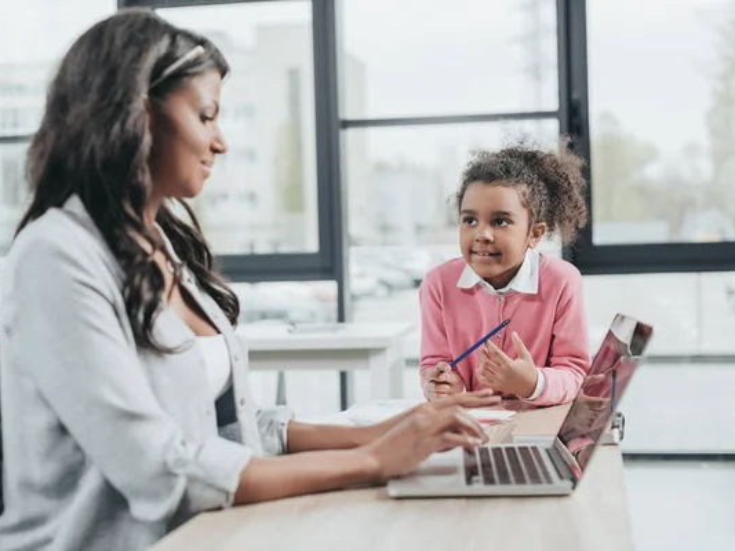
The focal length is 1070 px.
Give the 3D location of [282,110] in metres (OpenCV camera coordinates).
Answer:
(-0.36, -0.70, 4.52)

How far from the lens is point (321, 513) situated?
3.78 feet

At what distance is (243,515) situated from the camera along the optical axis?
1133 millimetres

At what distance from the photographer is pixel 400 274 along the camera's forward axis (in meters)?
4.50

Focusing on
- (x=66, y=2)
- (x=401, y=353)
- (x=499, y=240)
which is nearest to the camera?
(x=499, y=240)

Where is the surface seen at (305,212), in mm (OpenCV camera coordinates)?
(-264, -267, 4532)

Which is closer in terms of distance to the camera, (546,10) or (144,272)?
(144,272)

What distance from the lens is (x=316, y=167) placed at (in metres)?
4.49

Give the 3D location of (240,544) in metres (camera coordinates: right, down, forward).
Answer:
(-0.12, 0.26, 1.04)

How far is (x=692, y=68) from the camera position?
14.1 feet

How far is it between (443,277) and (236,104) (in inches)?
99.2

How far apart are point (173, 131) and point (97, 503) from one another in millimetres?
440

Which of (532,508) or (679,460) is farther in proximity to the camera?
(679,460)

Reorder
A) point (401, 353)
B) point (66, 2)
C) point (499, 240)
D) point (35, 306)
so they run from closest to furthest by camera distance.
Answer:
point (35, 306) → point (499, 240) → point (401, 353) → point (66, 2)

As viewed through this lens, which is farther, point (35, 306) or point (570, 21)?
point (570, 21)

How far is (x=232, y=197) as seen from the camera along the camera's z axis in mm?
4601

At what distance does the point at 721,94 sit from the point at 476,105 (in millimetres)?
974

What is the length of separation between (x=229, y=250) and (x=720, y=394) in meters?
2.11

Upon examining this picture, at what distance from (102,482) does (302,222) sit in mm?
3422

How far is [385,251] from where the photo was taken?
451cm

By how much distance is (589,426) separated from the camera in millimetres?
1370

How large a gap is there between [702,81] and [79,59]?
3.55 metres

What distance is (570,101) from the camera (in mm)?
4306
